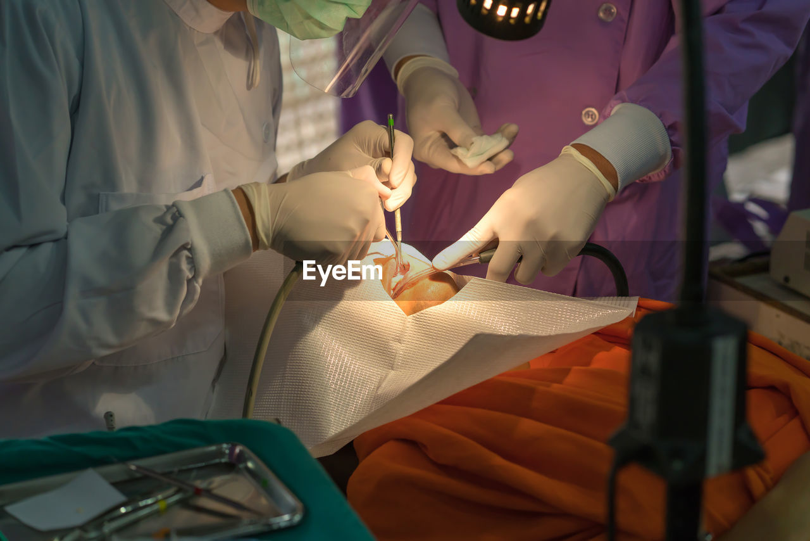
In camera coordinates, the surface at (736, 400) has a depth of 69.7 cm.
Of the surface at (40, 63) and the dental instrument seen at (191, 488), nearest the camera position is the dental instrument seen at (191, 488).
The Euclidean distance from the surface at (736, 400) to the dental instrument seen at (191, 488) measures 47.2 cm.
distance from the surface at (693, 227) to the surface at (40, 63) is roughly 76.8 cm
Looking through the camera, the surface at (329, 354) is about 125.8 cm away.
